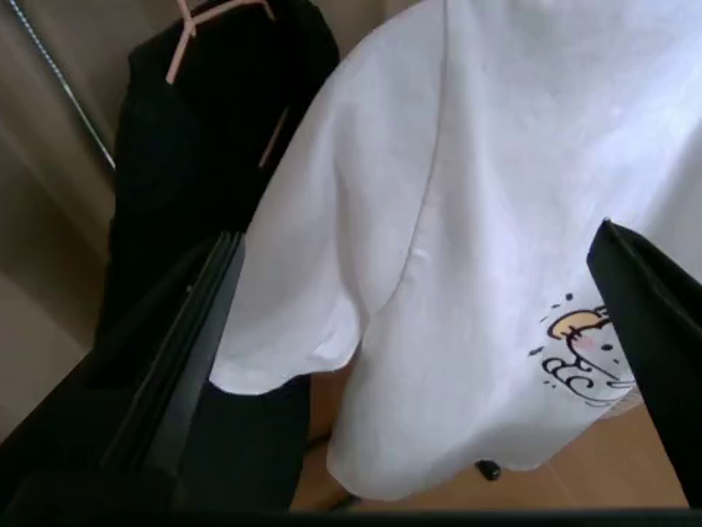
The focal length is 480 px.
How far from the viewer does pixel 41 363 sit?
0.819 meters

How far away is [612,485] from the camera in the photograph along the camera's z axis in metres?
1.107

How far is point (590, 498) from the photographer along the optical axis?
109.2cm

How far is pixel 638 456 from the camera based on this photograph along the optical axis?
1.137 m

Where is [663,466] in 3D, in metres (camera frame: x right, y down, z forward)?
(0.770, 0.500, 1.114)

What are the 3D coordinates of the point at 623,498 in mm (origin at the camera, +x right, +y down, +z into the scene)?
(649, 559, 1081)

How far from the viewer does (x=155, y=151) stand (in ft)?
0.869

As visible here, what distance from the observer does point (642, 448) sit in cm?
114.5

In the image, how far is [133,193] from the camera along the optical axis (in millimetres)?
266

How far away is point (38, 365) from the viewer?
81.9cm

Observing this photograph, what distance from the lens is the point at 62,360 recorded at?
83.4 centimetres
